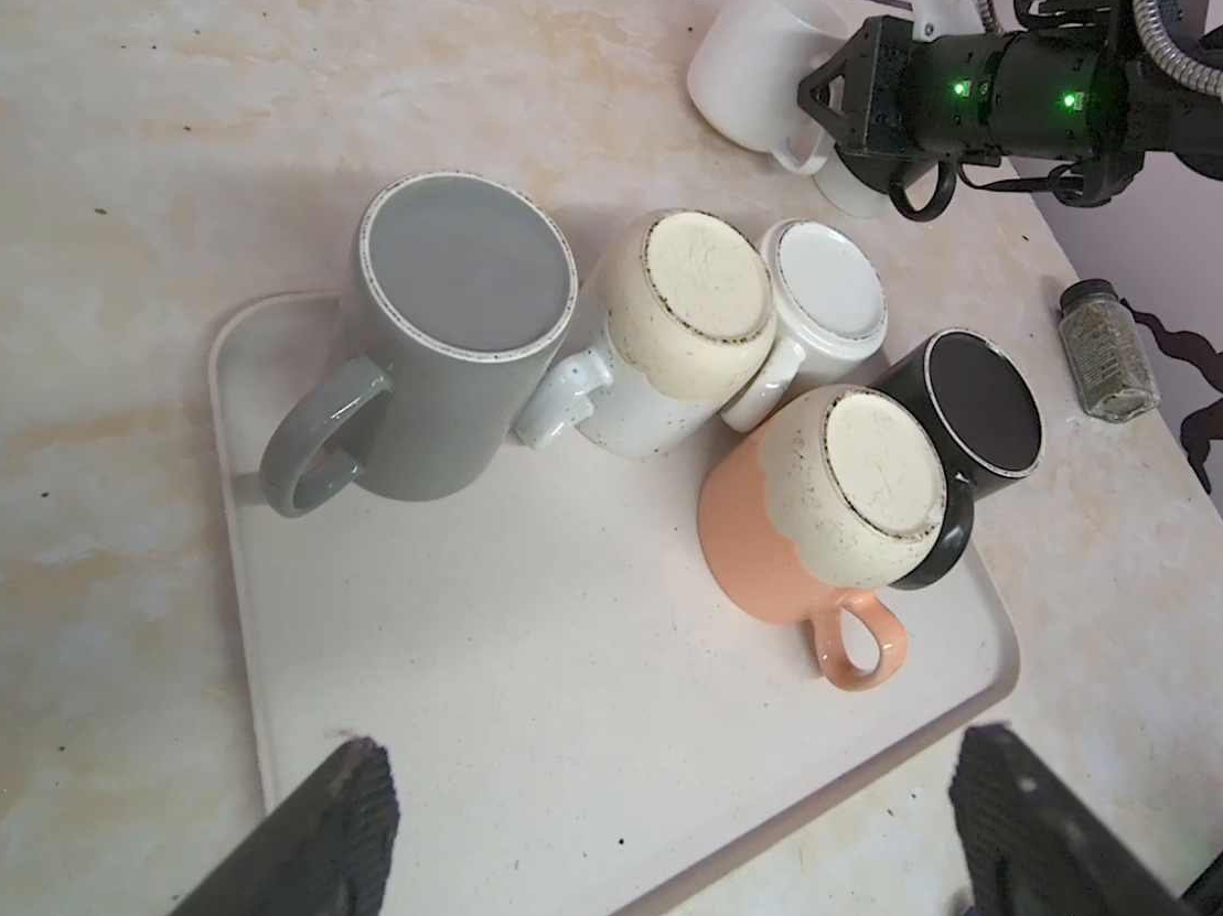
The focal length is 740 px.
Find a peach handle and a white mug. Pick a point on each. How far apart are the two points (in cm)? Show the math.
Peach handle: at (861, 601), depth ≈ 34.0 cm
White mug: at (677, 348), depth ≈ 31.2 cm
Difference across the image ≈ 13.7 cm
Depth difference = 34.0 - 31.2 = 2.8 cm
Distance = √(difference across the image² + depth difference²) = √(13.7² + 2.8²) = 14.0 cm
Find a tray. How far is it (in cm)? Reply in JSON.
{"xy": [611, 730], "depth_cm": 31.5}
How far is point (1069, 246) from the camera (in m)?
0.767
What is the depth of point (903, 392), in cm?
37.3
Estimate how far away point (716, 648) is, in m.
0.354
